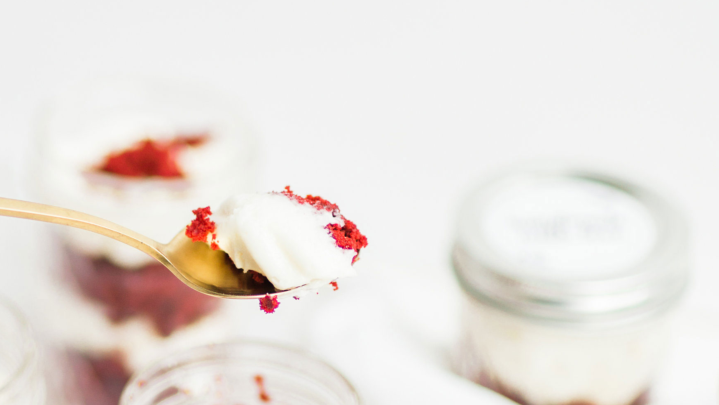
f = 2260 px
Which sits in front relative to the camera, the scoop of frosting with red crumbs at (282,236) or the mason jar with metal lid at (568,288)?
The scoop of frosting with red crumbs sits closer.
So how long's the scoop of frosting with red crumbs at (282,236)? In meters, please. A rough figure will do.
around 0.04 m
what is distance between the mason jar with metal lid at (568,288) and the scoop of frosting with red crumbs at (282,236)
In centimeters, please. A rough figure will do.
Best guess: 15 cm.
